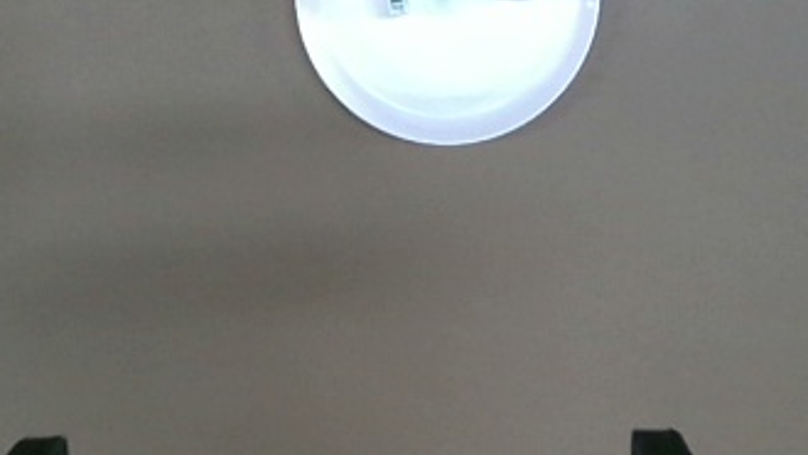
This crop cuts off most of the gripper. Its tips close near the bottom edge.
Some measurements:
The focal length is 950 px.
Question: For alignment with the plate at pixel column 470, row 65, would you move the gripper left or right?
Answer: right

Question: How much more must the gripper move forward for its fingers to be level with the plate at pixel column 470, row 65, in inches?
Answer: roughly 17.3 inches

